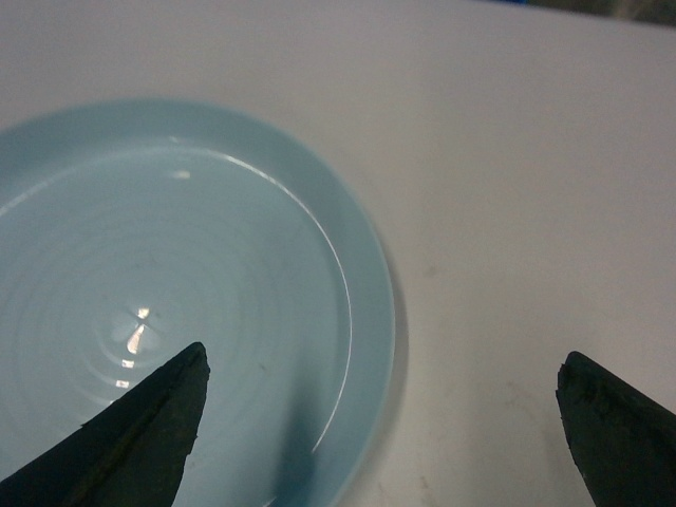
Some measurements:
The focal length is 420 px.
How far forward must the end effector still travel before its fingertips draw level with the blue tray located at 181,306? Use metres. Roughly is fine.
Approximately 0.05 m
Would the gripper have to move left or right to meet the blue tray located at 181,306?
Left
